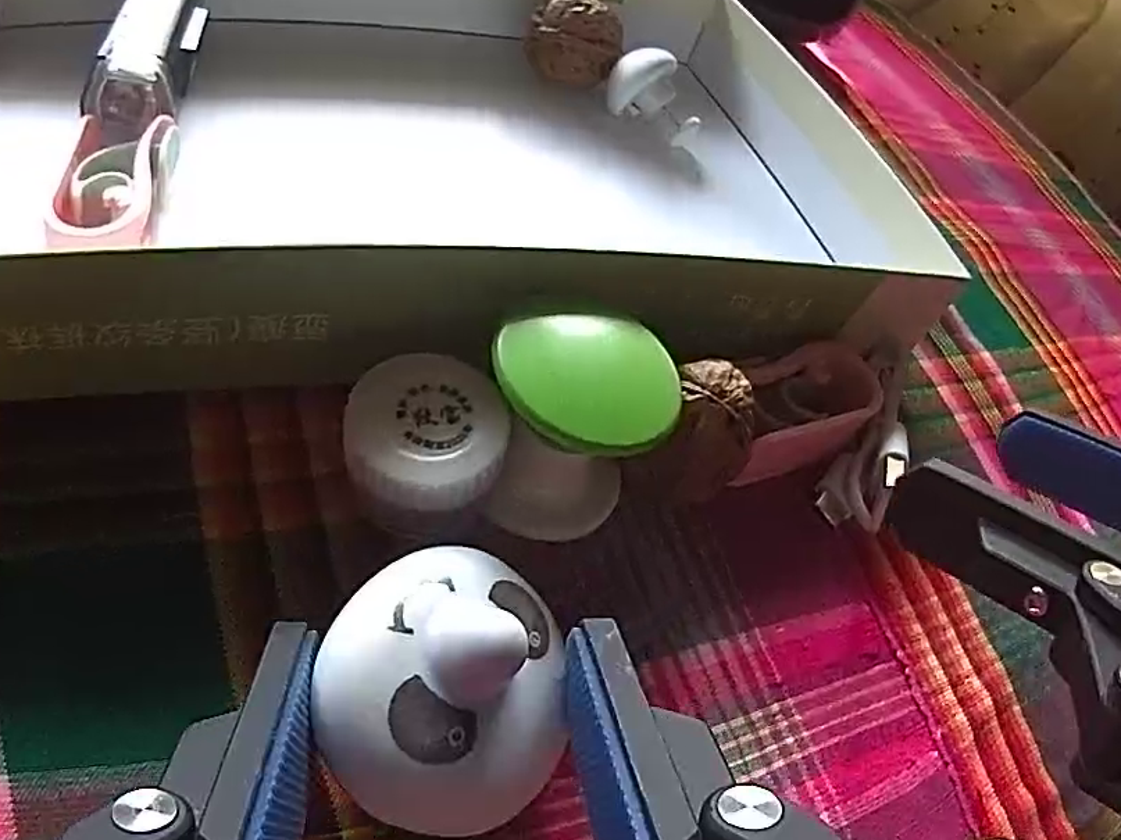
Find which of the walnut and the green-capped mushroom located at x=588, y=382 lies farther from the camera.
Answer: The walnut.
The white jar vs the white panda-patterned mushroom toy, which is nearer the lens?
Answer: The white panda-patterned mushroom toy.
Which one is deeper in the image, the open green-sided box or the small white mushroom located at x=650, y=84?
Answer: The small white mushroom.
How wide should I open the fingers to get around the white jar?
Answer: 26 mm.
